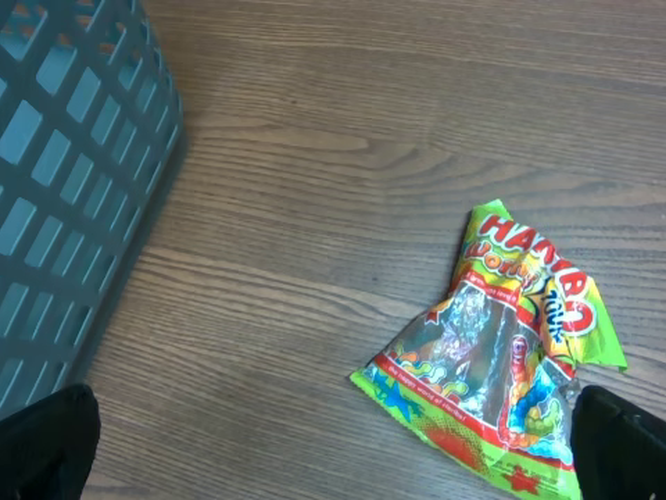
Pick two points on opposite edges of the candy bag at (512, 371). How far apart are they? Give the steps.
True size: about 13.4 cm
Endpoints: (451, 455), (585, 274)
Apparent size = sqrt((585 - 451)^2 + (455 - 274)^2) = 225 px
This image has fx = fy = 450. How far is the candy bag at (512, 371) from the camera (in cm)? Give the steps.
Distance = focal length * true size / apparent size = 450 * 13.4 / 225 = 26.8 cm
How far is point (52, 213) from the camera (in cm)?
22.5
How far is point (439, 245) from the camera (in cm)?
33.0
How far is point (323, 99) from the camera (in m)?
0.379
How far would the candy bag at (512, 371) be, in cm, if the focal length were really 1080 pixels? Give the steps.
Distance = focal length * true size / apparent size = 1080 * 13.4 / 225 = 64.3 cm
